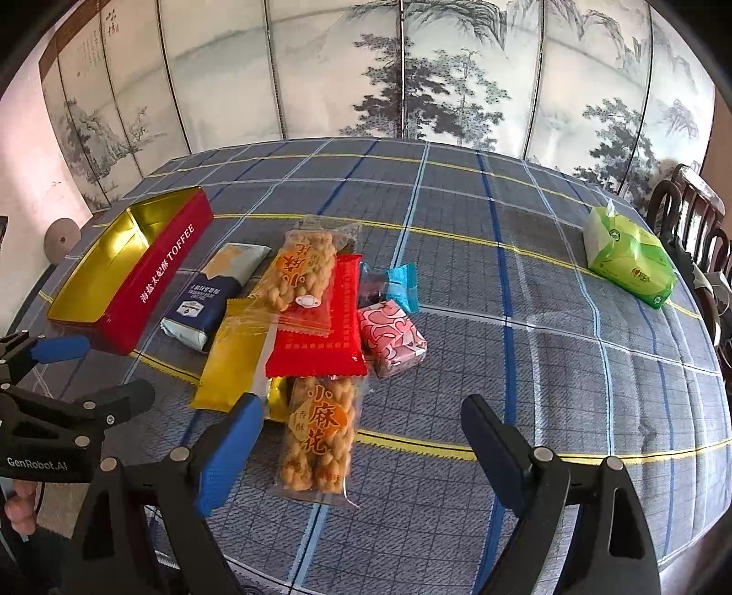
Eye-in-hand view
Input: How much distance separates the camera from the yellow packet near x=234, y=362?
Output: approx. 17.5 centimeters
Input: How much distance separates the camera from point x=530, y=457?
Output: approx. 6.4 centimeters
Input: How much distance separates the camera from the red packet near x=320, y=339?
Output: approx. 17.0 centimeters
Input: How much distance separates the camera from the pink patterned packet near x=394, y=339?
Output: approx. 17.6 centimeters
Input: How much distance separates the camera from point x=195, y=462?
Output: approx. 6.3 centimeters
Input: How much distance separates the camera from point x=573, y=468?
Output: approx. 5.7 centimeters
